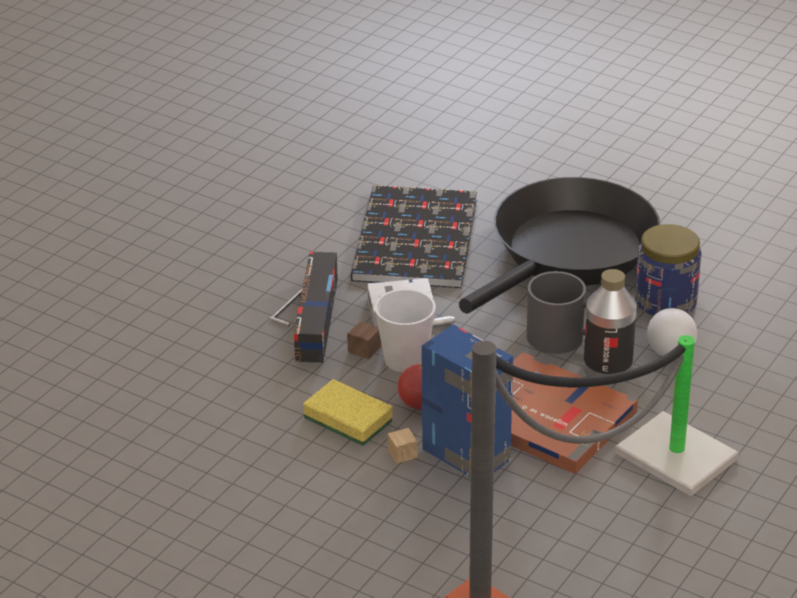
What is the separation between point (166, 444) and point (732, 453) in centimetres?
71.8

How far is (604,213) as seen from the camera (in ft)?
10.005

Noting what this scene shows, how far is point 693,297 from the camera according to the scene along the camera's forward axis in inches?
111.59

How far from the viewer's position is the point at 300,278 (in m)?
2.933

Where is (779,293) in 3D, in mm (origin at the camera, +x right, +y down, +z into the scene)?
(535, -8, 2890)

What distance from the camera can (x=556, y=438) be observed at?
7.724 feet

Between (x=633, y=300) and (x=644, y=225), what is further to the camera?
(x=644, y=225)

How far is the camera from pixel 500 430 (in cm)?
255.3

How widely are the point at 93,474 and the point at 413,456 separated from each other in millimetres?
404

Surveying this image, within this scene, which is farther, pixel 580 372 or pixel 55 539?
pixel 580 372

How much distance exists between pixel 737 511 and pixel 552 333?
1.265 ft

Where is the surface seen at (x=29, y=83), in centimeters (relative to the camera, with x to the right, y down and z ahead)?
(-60.8, -35.5, 339.3)

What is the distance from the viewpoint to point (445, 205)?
3.056m

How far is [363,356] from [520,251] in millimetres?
332

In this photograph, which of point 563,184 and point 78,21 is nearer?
point 563,184

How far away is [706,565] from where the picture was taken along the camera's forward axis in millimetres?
2444

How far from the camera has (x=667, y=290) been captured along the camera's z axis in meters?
2.809
